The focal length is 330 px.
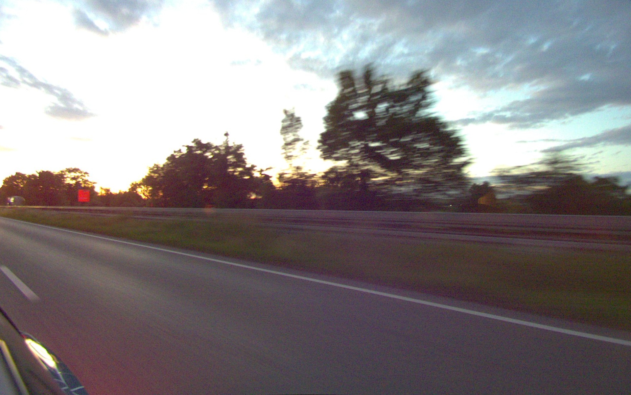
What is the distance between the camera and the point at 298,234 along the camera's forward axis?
1023 cm

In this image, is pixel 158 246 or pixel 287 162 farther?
pixel 287 162

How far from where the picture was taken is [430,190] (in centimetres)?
2047

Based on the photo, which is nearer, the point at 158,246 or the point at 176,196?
the point at 158,246

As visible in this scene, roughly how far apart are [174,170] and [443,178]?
3408cm

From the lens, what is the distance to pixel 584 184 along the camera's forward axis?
16.2m

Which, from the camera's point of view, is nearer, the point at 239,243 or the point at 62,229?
the point at 239,243

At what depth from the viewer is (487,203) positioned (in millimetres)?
18628

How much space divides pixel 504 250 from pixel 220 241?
7918 mm

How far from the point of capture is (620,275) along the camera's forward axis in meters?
4.61

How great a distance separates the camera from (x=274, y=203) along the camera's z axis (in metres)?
30.0

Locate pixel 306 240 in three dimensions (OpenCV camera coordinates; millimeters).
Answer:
(-123, 1193, 9156)

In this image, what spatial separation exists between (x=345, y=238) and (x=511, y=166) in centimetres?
1576

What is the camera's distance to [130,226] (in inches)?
610

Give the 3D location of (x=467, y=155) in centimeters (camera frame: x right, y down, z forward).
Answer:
(907, -232, 1901)

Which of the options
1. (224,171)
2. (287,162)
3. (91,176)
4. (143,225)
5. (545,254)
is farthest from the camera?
(91,176)

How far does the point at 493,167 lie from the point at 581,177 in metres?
4.01

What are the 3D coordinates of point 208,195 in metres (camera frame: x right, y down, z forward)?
(-11.97, -0.12, 38.38)

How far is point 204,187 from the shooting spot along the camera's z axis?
38760 millimetres

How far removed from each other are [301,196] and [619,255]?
23.0m

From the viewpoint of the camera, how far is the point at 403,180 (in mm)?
21961

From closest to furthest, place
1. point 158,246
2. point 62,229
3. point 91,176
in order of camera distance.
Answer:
point 158,246 < point 62,229 < point 91,176

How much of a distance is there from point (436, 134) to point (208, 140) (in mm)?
29505
